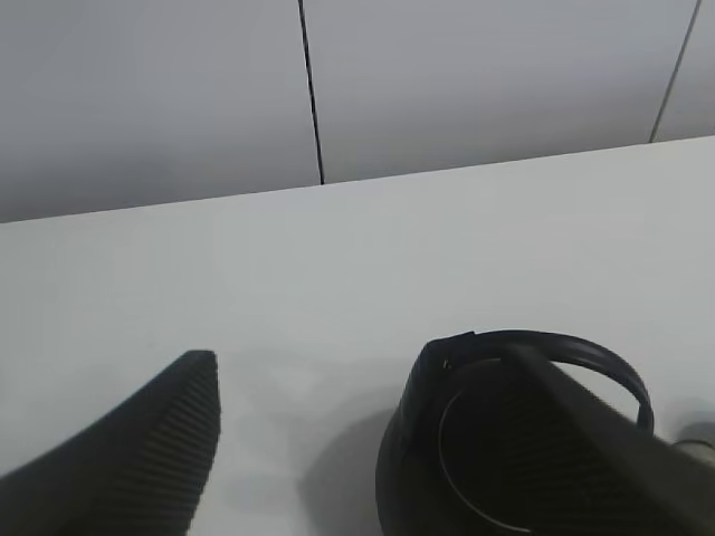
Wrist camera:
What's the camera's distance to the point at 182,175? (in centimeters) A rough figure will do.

60 cm

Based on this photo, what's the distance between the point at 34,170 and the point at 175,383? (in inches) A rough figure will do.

22 in

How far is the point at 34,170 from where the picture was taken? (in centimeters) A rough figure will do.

56 cm

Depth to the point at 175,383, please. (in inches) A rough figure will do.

4 in

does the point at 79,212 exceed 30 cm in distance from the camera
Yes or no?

Yes

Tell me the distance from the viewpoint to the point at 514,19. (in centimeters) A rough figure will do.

54 cm

